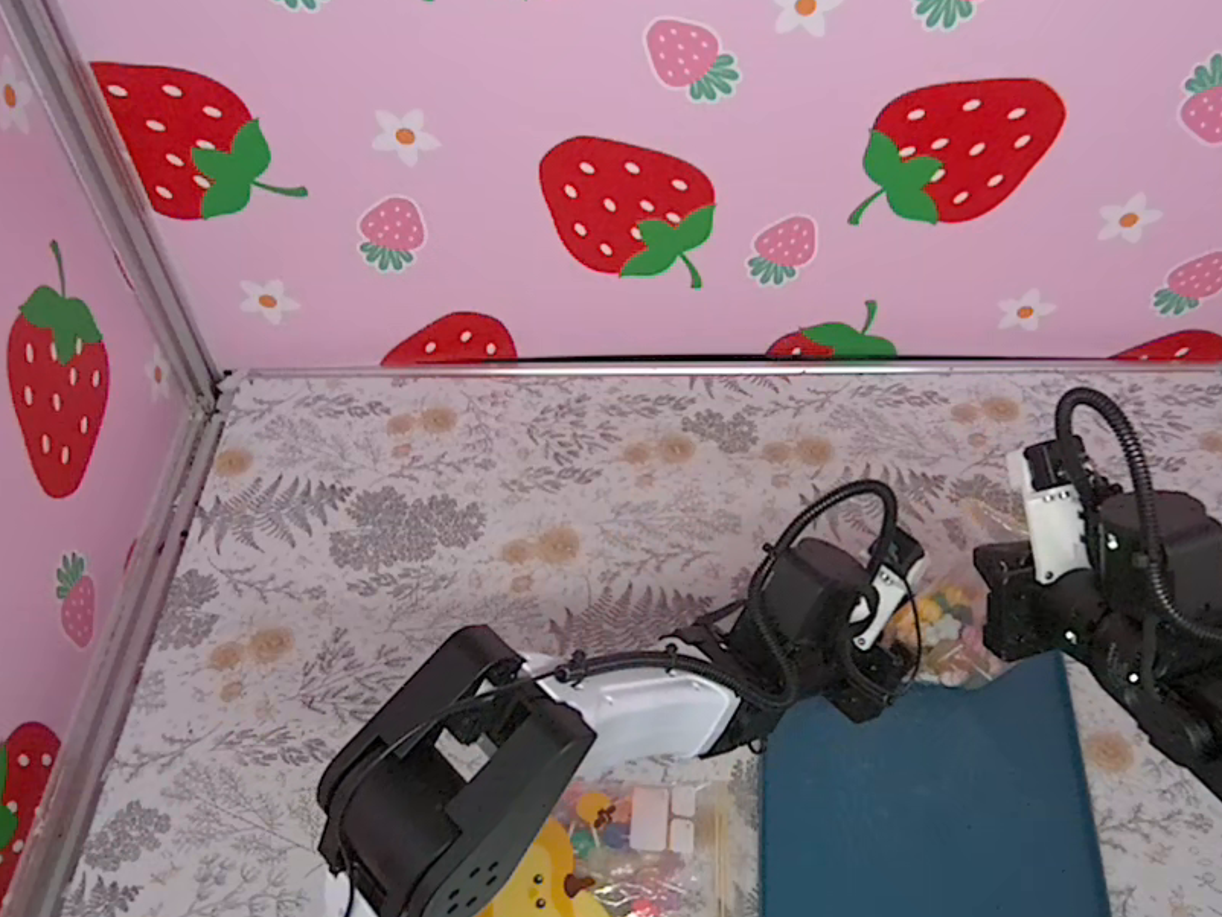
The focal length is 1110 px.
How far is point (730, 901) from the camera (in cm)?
87.5
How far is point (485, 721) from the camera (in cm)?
58.7
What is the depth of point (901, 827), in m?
0.91
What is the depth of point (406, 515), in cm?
112.1
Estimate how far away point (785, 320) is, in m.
1.25
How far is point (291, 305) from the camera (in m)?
1.22
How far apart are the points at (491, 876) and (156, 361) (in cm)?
86.2
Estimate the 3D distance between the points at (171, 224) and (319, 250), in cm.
14.1
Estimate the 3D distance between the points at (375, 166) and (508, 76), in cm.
16.6
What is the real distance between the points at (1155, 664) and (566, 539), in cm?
61.4
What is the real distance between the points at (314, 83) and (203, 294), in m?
0.29
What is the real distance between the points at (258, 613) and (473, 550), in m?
0.21
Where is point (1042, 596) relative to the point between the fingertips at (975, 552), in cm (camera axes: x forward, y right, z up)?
-10.7, 1.5, -2.3
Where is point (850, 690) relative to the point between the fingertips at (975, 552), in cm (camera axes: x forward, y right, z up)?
2.8, -9.0, -11.0
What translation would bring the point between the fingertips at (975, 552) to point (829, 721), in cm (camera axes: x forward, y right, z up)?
3.9, -10.5, -13.6
